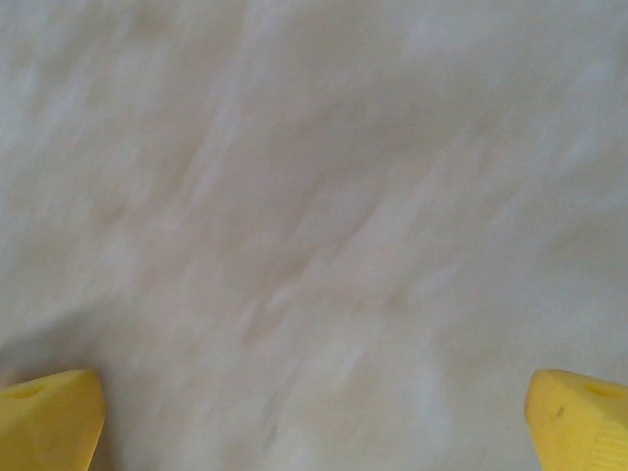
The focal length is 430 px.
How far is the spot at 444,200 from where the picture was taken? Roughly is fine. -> 20 cm
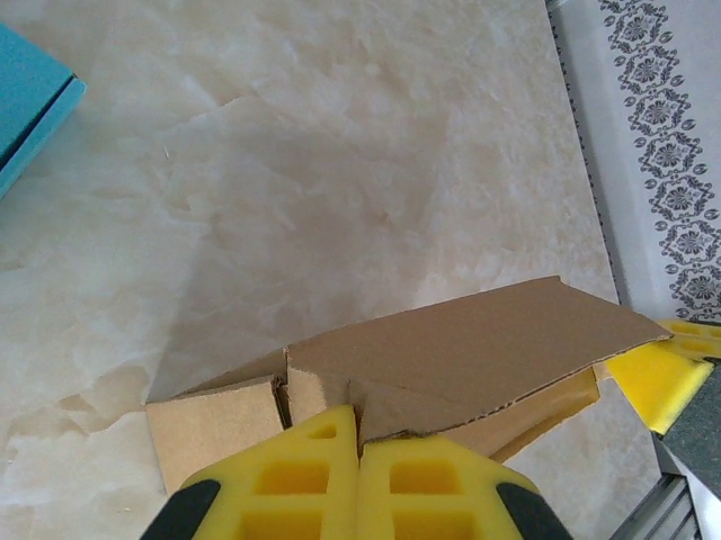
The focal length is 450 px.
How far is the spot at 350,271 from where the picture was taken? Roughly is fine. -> 32 cm
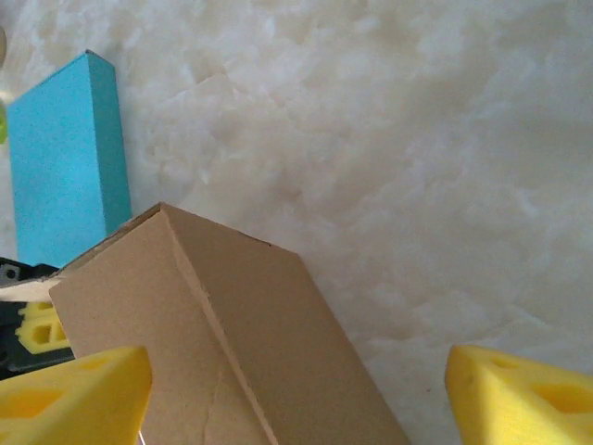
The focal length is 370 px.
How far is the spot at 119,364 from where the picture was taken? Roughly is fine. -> 8 cm
